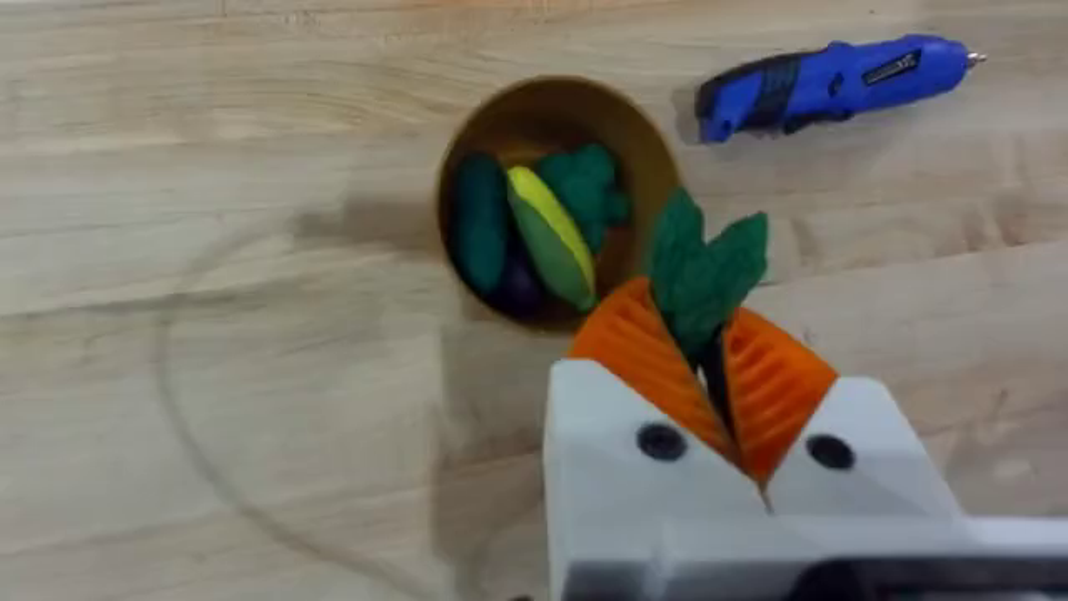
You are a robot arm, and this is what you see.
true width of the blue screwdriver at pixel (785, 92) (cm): 5.6
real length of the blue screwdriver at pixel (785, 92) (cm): 22.0
